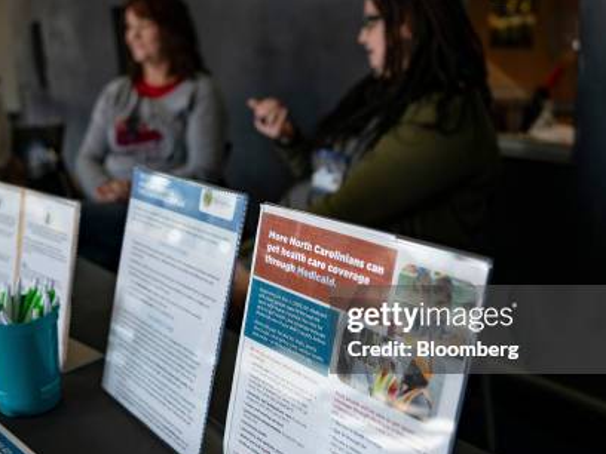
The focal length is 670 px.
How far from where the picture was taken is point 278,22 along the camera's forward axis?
3.52 metres

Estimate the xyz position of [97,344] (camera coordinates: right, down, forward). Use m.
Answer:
(-0.36, 0.21, 1.16)

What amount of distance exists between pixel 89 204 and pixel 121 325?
168 cm

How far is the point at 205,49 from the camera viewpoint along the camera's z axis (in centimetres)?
412

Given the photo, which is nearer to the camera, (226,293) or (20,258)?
(226,293)

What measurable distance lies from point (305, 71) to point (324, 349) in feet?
9.40

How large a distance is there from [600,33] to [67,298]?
1.93 metres

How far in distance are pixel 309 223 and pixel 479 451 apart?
1.27 ft

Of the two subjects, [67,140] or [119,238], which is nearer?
[119,238]

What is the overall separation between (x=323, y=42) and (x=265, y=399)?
108 inches

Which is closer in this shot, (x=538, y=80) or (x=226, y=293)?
(x=226, y=293)

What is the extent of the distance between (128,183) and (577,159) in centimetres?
162

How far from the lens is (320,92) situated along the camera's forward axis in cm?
334

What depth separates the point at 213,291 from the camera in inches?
31.7

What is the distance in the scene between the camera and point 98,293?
1397 mm

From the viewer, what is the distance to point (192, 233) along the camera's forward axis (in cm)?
84

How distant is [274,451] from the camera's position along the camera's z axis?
73 centimetres

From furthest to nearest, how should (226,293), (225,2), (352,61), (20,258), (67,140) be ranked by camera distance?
1. (67,140)
2. (225,2)
3. (352,61)
4. (20,258)
5. (226,293)

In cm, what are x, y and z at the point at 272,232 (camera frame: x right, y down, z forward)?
(-3, 1, 76)

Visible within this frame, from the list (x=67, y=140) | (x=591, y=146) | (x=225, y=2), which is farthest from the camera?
(x=67, y=140)

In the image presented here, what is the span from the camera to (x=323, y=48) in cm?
326

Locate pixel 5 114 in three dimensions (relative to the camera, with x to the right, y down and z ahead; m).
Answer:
(-1.43, -0.54, 3.11)

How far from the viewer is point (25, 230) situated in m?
1.07
